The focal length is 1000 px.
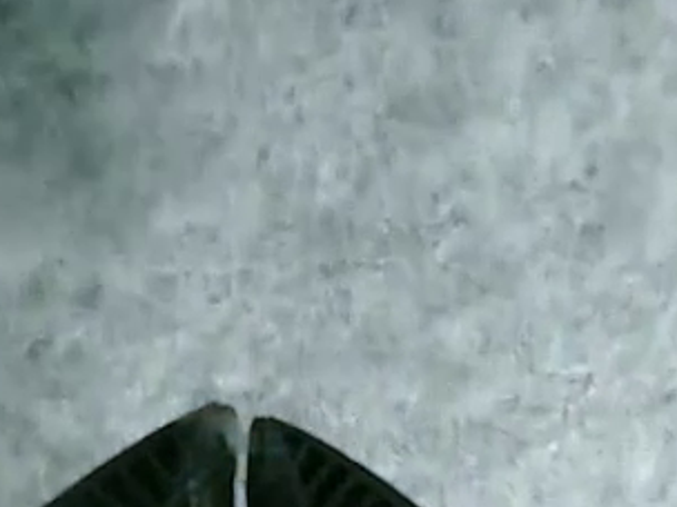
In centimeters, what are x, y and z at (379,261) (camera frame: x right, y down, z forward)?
(0.7, 0.1, 15.9)

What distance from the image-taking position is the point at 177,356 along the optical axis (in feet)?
0.54

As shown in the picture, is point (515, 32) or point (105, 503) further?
point (515, 32)

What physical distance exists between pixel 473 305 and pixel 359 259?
0.02m

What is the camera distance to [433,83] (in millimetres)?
146

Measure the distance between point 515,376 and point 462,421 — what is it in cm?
1.2

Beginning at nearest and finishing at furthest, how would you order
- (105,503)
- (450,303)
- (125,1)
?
(105,503) → (125,1) → (450,303)

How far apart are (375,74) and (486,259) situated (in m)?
0.04

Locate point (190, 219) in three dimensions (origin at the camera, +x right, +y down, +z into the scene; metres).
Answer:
(-0.023, -0.005, 0.155)

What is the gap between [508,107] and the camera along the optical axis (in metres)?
0.15

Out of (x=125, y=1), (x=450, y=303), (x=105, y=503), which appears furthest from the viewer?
(x=450, y=303)

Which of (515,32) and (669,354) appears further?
(669,354)

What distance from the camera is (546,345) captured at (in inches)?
6.50

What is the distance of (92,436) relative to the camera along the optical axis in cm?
17.2

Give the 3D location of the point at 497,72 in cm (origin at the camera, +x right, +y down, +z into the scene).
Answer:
(2.3, -2.6, 14.6)

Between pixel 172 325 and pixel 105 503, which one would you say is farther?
pixel 172 325

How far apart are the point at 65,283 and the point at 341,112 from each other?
52mm

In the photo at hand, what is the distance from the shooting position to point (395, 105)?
0.15 m

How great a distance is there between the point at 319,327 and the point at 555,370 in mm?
40

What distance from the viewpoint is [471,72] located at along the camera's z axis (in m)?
0.15

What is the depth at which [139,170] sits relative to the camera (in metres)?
0.15

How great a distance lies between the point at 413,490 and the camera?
0.582 ft
